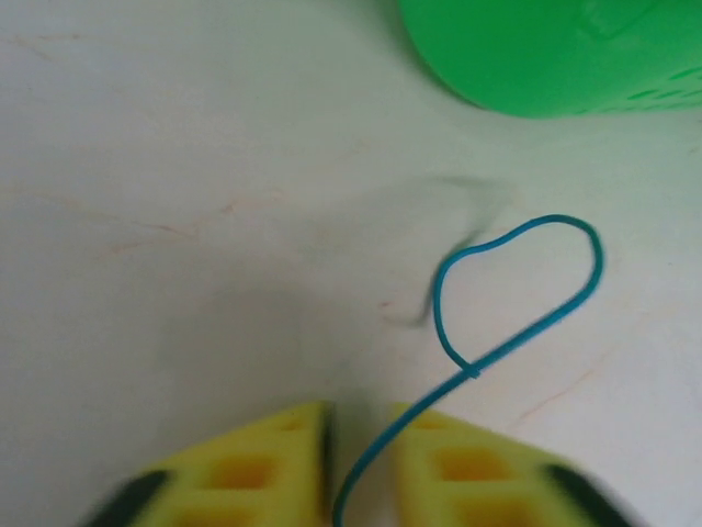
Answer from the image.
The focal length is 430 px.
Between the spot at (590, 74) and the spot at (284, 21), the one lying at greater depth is the spot at (284, 21).
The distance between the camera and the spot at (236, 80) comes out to 10.2 cm.
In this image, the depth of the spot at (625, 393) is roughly 11.6 cm.
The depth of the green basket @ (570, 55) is 7.7 cm.
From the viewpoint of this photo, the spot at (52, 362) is 8.4 cm away.
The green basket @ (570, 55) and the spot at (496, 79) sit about 2.0 cm from each other.
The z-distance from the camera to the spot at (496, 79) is 9.5 cm.
